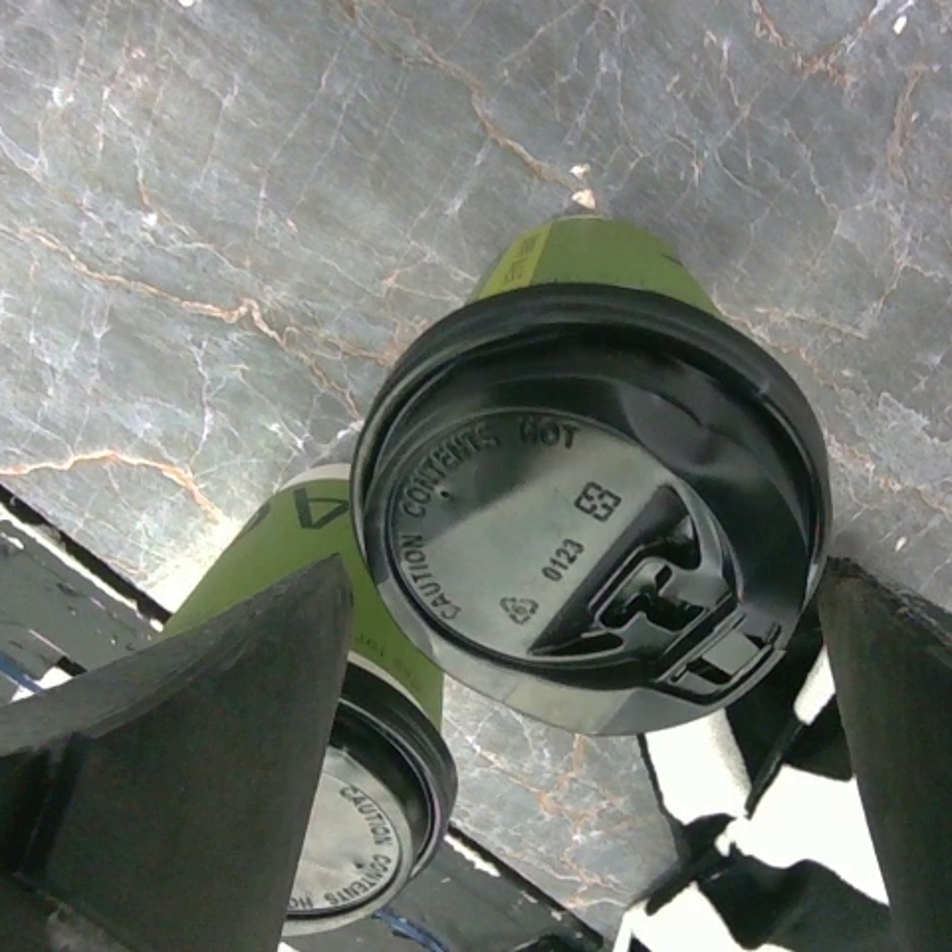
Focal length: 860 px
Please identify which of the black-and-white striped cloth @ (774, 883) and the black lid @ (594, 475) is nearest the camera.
black lid
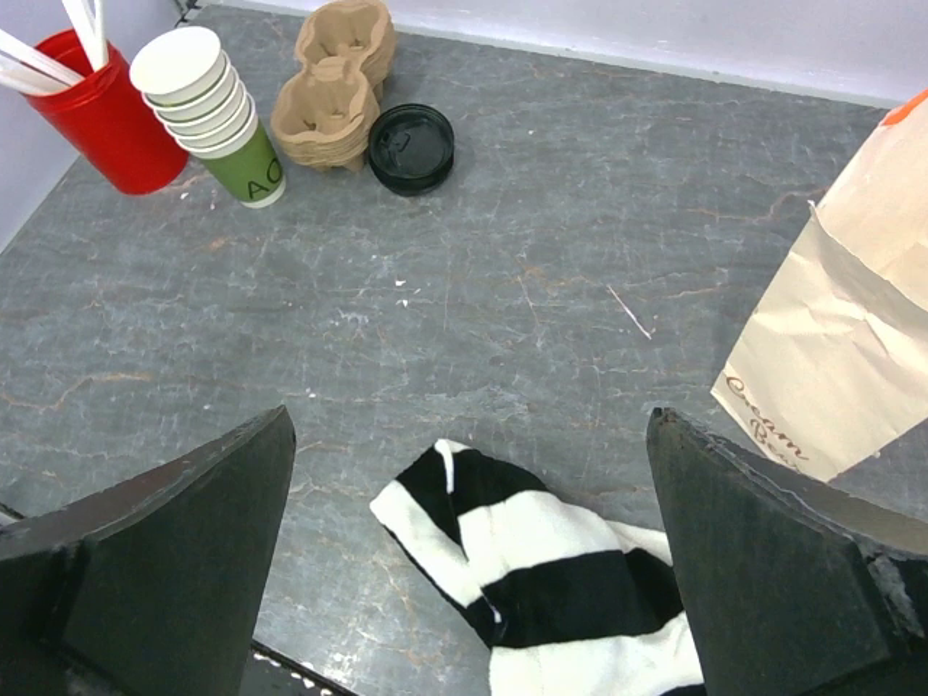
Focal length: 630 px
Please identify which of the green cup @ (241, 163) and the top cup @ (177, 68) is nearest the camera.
top cup
